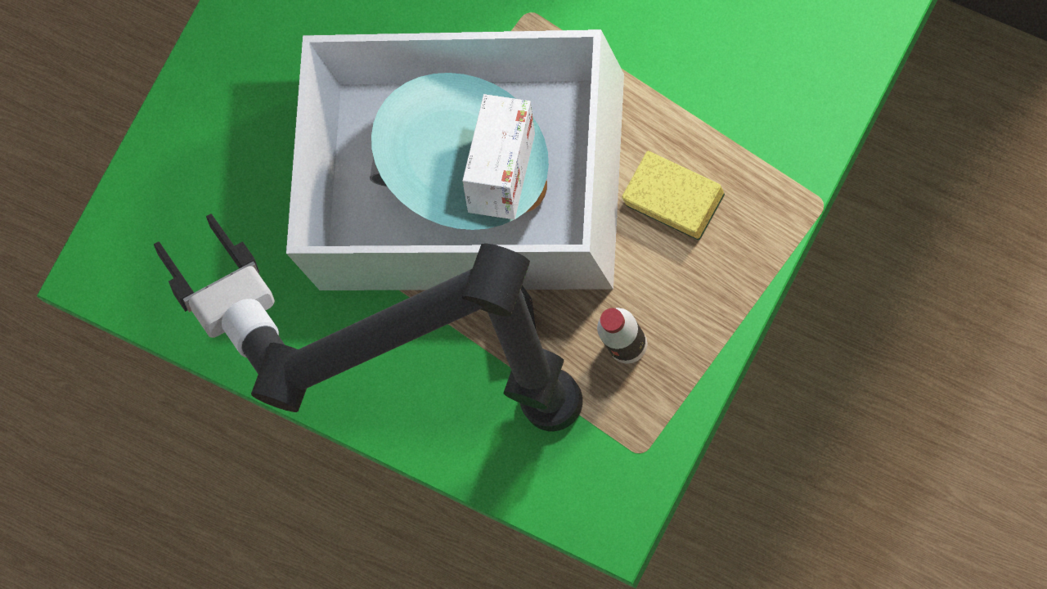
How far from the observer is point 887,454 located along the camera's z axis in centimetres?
553.0

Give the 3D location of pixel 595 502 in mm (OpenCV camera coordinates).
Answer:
(93, 270, 4646)

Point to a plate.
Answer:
[439,148]

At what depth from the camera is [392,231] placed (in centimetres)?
480.5

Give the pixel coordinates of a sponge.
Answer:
(673, 195)

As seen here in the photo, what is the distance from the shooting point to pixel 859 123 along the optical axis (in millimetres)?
4718

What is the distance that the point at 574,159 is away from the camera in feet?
15.685

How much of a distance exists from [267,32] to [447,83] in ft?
1.078

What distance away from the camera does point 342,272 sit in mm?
4714

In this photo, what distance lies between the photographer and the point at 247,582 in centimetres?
568.1

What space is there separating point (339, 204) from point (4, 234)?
4.148 feet

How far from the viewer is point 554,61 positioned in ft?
15.566

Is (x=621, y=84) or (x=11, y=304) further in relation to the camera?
(x=11, y=304)

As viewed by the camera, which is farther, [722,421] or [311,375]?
[722,421]

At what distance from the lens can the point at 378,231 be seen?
15.776 ft

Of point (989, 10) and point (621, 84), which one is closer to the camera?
point (621, 84)

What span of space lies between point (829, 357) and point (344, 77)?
3.625ft

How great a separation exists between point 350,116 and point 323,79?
91mm

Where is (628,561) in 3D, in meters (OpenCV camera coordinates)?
(0.135, 0.343, 4.614)
